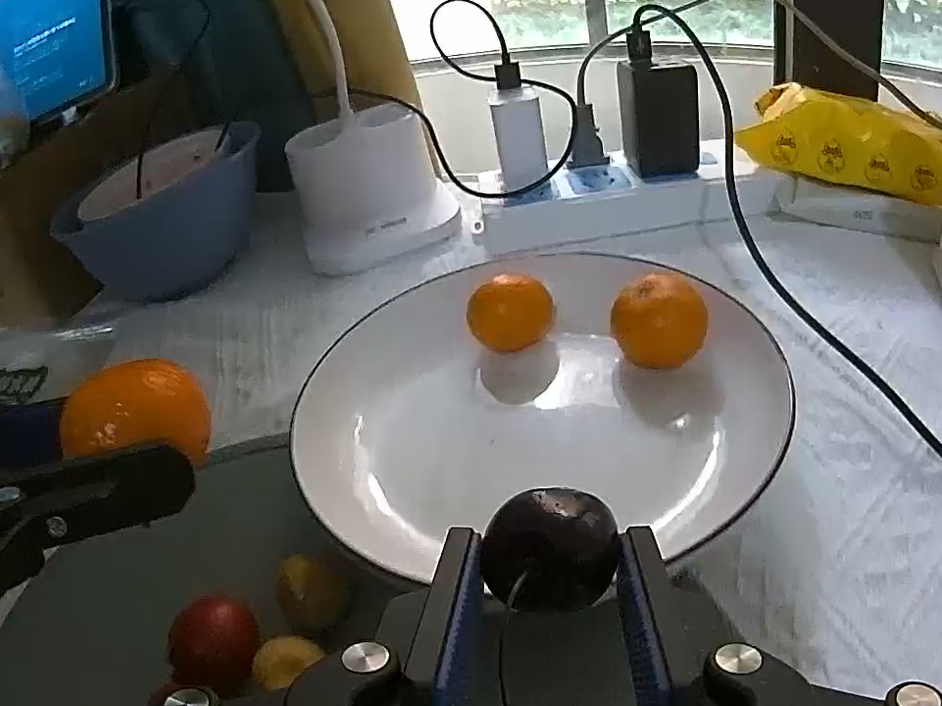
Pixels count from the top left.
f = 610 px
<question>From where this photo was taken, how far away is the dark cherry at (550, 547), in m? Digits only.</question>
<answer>0.110</answer>
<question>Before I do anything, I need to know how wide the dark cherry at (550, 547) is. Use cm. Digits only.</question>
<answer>2.7</answer>
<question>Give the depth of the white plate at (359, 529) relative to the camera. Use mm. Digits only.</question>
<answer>174</answer>
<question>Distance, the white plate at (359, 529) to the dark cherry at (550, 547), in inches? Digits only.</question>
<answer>3.4</answer>
